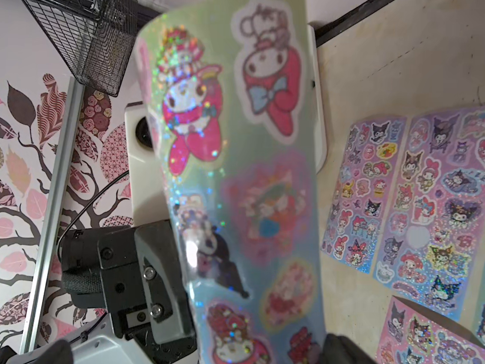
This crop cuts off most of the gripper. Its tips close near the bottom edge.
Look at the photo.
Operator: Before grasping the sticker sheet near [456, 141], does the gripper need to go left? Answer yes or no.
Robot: No
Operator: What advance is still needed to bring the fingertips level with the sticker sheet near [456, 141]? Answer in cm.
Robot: 18.8
